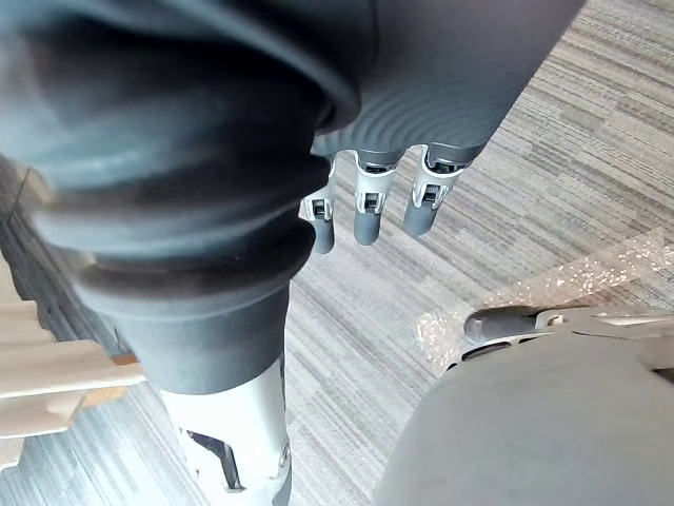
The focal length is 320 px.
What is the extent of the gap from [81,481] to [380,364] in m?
0.92

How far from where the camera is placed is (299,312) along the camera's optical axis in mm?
683

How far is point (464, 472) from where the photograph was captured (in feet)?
0.35

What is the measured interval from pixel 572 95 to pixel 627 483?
2.209 ft

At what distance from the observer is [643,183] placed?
50.0 cm

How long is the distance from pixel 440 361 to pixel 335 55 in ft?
1.98

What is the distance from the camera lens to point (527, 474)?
96 mm

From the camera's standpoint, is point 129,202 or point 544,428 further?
point 544,428

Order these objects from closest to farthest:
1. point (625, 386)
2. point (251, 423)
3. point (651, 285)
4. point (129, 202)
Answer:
point (129, 202), point (251, 423), point (625, 386), point (651, 285)

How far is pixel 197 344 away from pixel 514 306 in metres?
0.56

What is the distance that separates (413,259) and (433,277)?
0.05 metres

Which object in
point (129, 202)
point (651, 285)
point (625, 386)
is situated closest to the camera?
point (129, 202)

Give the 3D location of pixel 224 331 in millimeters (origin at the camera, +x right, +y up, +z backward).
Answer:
(-22, -14, -66)

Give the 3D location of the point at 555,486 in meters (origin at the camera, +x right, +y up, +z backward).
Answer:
(0.065, -0.063, -0.089)

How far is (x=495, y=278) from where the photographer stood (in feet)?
1.84

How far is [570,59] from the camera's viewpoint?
54.8cm

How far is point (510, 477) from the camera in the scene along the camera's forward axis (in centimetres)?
9.7

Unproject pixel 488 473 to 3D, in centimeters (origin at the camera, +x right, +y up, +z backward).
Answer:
(5.2, -6.8, -10.3)

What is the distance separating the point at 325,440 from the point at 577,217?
61.5cm

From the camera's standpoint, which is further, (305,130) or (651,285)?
(651,285)

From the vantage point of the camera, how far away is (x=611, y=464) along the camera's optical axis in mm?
90

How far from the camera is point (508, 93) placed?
0.08 metres
